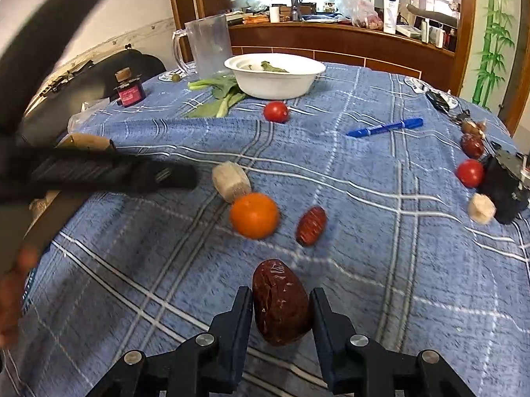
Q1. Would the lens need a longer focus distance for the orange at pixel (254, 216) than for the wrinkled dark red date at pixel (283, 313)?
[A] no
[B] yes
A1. B

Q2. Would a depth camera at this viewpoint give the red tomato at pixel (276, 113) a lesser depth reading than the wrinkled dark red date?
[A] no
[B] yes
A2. A

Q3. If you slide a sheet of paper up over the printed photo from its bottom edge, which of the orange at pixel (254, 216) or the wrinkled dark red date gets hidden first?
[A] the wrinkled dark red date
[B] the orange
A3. A

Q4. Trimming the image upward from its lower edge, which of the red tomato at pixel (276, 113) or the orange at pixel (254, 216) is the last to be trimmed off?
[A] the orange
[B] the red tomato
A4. B

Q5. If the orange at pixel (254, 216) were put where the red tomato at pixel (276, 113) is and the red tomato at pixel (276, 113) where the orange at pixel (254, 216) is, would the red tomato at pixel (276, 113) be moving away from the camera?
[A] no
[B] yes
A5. A

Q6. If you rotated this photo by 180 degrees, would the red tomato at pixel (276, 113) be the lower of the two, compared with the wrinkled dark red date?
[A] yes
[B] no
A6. A

